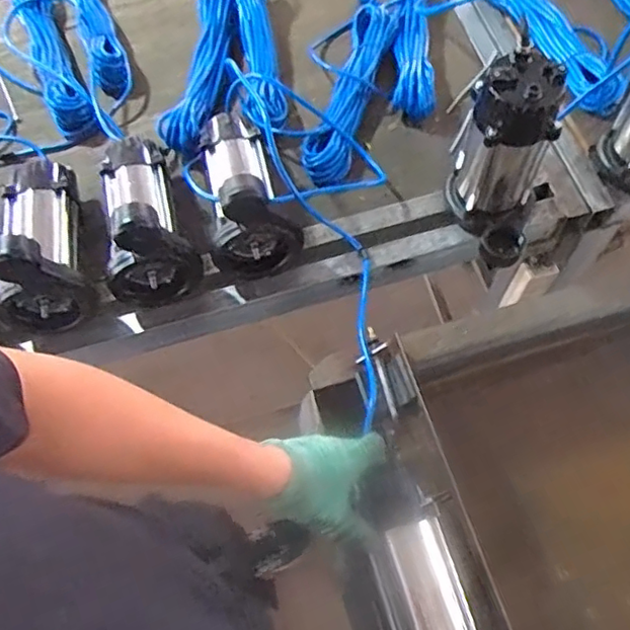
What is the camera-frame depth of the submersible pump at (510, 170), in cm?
76.0
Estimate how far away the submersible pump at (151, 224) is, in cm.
81.1
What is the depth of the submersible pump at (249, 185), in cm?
82.3
